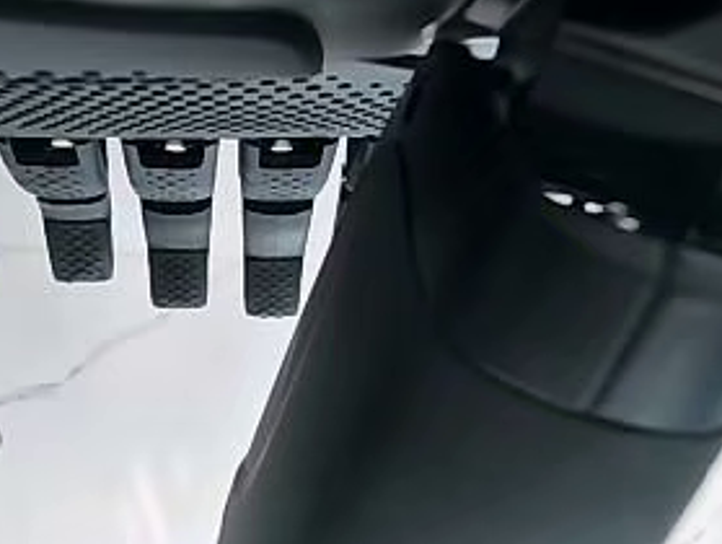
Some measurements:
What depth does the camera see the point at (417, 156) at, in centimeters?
around 6.6cm
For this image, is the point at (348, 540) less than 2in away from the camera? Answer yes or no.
no
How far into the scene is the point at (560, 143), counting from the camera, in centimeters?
around 6.1cm
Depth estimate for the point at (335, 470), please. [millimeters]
around 70mm
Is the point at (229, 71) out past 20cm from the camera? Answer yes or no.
no
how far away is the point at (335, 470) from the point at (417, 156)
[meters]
around 0.028m
